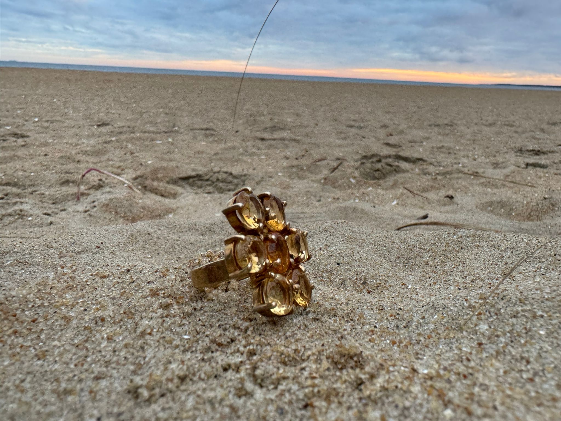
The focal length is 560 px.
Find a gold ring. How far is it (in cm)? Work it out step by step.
Pixel: (261, 254)
Edges: (237, 191), (286, 315)
Apparent span = sqrt((286 - 237)^2 + (315 - 191)^2) = 133 px
True span: about 2.7 cm
Distance from the camera = focal length * true span / apparent span = 560 * 2.7 / 133 = 11.4 cm
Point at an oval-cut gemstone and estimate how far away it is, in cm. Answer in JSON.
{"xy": [302, 286], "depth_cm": 11.8}
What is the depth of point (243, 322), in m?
0.111
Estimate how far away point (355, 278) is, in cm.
14.0
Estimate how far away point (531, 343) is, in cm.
9.5
